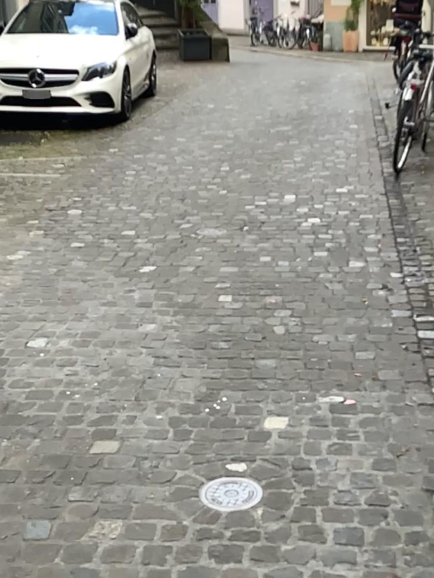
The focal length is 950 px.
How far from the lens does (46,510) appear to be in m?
2.86

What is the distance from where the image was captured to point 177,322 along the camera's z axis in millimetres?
4303

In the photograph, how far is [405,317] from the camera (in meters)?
4.24

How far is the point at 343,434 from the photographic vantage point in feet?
10.7

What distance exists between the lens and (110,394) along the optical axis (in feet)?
11.9

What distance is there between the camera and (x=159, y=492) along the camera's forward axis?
295cm

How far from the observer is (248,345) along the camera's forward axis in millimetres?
4043

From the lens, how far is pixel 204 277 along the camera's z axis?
485 cm
